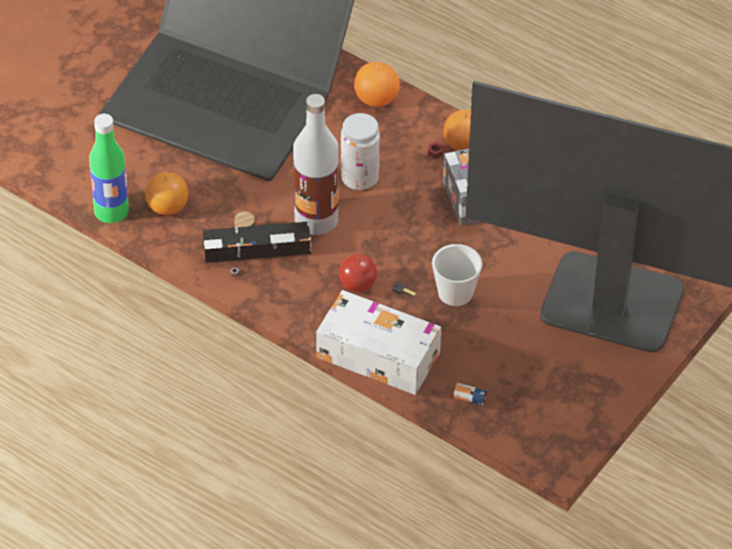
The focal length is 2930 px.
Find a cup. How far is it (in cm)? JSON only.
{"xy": [457, 273], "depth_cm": 503.7}
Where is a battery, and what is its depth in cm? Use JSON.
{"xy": [469, 393], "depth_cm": 486.2}
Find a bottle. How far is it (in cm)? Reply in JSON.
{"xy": [316, 171], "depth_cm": 498.7}
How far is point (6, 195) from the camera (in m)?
5.969
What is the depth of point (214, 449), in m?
5.561
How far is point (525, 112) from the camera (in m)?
4.731
